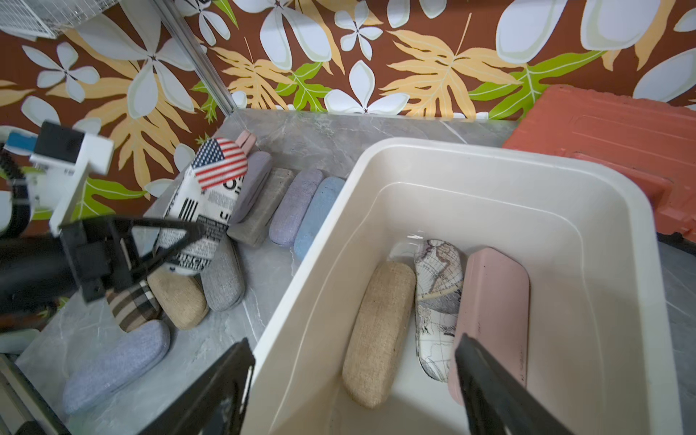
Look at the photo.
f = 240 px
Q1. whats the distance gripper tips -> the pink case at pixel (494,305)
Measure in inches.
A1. ~9.6 in

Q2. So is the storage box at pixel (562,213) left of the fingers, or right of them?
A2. right

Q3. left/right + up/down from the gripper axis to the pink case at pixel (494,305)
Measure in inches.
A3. 6.4 in to the right and 4.6 in down

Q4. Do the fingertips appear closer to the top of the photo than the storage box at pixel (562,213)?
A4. no

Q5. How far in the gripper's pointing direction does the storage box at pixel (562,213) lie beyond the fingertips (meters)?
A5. ~0.146 m

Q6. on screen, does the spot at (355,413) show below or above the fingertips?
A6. below

